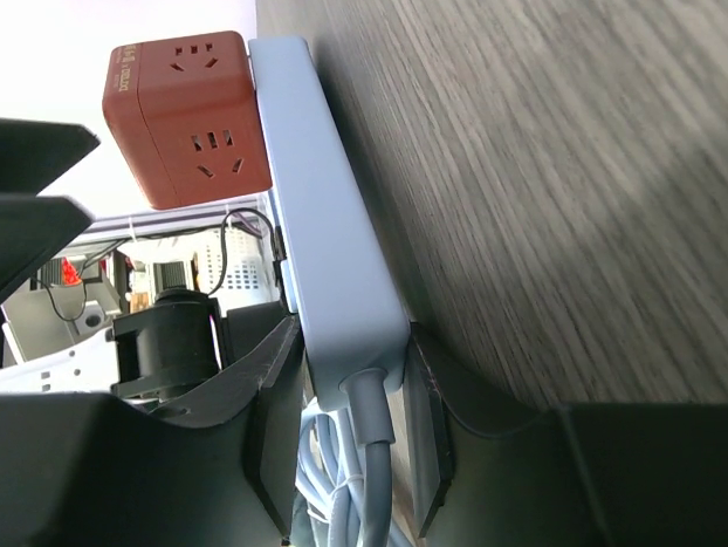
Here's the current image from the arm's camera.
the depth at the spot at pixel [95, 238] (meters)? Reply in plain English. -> About 0.681 meters from the camera.
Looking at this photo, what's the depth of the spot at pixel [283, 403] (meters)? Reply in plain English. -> Around 0.098 meters.
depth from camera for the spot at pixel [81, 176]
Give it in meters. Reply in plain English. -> 0.620 meters from the camera.
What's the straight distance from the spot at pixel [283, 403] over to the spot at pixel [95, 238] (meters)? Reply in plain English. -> ~0.703 meters
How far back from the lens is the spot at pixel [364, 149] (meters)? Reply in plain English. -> The depth is 0.169 meters.
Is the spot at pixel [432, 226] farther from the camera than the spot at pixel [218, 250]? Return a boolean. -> false
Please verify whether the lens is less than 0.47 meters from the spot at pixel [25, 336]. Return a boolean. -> false
